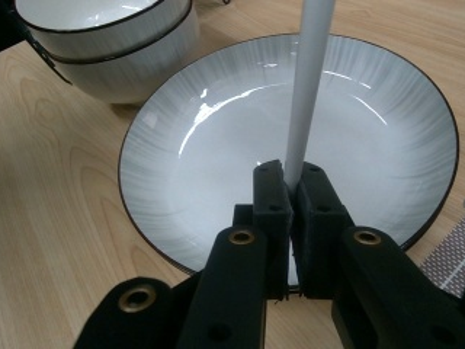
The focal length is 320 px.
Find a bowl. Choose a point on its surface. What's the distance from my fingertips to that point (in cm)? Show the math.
Where the fingertips would meet: pixel (278, 192), depth: about 11.2 cm
Bowl: pixel (90, 29), depth: about 18.4 cm
Forward = object depth - fingertip depth = 18.4 - 11.2 = 7.2 cm
Right of the fingertips: about -10.4 cm
Down from the fingertips: about -9.1 cm
Total distance = sqrt(forward^2 + right^2 + down^2) = sqrt(7.2^2 + (-10.4)^2 + (-9.1)^2) = 15.6 cm
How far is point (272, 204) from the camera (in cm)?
8.2
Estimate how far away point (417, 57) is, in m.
0.248
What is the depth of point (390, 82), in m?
0.193
